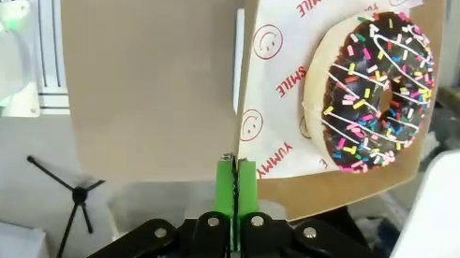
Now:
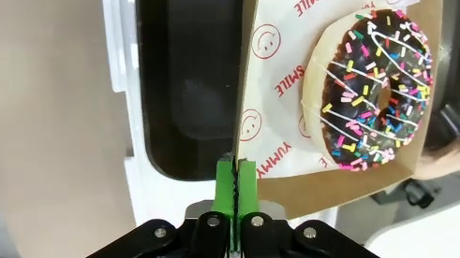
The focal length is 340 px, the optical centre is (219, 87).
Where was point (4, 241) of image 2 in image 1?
[16, 203]
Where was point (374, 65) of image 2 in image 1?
moved
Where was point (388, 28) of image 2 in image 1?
moved
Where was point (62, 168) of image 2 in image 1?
[160, 25]
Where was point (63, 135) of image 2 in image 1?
out of view
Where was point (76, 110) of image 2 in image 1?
out of view
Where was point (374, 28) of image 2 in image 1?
moved
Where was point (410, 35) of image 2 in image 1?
moved
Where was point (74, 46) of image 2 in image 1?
out of view
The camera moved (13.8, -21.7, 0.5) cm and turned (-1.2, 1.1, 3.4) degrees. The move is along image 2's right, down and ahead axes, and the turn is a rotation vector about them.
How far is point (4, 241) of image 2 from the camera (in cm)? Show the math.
Same point in image 1: (16, 203)
Lens distortion: too large to triangulate
Depth by eye ≈ 153.0 cm
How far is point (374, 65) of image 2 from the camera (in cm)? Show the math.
Same point in image 1: it moved, so can't triangulate
Depth by eye ≈ 15.8 cm
